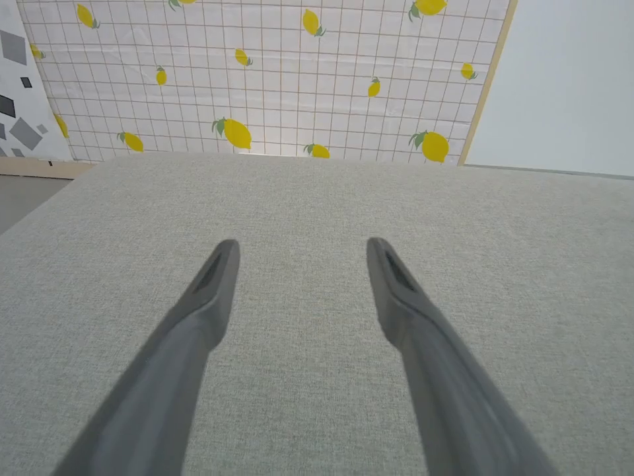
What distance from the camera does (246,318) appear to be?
0.236 m

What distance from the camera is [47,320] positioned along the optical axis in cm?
22.1

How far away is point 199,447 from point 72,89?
1140 millimetres

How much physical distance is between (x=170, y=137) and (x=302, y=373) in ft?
3.258

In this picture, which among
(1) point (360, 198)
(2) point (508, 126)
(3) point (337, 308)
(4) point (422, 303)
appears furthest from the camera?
(2) point (508, 126)

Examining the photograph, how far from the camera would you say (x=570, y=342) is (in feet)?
0.790

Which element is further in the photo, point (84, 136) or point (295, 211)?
point (84, 136)

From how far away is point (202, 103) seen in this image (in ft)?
3.013

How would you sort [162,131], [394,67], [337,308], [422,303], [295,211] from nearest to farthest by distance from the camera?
1. [422,303]
2. [337,308]
3. [295,211]
4. [394,67]
5. [162,131]

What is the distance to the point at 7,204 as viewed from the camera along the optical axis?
0.979m

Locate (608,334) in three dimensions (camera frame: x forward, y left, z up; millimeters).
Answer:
(248, -216, -71)

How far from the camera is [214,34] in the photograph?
0.805 m

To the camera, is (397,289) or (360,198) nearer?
(397,289)

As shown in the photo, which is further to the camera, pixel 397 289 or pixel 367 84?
pixel 367 84

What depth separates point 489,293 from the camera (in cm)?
27.2

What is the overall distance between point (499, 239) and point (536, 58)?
99.3cm

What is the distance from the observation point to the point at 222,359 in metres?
0.210

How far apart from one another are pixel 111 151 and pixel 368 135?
0.856 m

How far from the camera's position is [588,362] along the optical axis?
9.05 inches

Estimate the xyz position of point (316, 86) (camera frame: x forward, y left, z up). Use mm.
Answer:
(891, 3, 427)

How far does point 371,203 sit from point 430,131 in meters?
0.710

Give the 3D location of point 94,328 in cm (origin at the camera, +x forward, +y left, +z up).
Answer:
(21.9, 16.0, -6.5)
